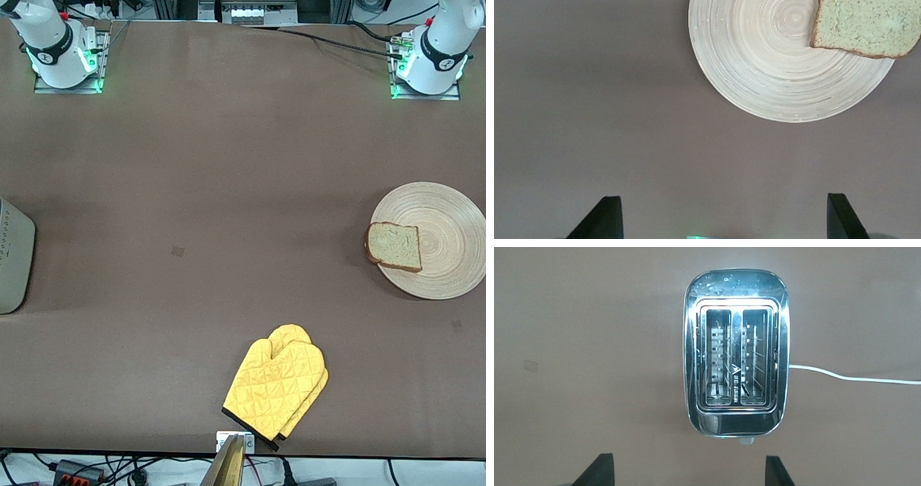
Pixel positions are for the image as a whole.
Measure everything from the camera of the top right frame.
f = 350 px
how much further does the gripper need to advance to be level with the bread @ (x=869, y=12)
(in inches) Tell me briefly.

12.1 inches along the approach axis.

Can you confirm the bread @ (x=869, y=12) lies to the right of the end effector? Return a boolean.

true

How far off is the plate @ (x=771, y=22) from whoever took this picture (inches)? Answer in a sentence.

It's roughly 19.9 inches from the lens.

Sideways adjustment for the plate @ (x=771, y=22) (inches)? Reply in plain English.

1.7 inches to the right to line up with the plate @ (x=771, y=22).

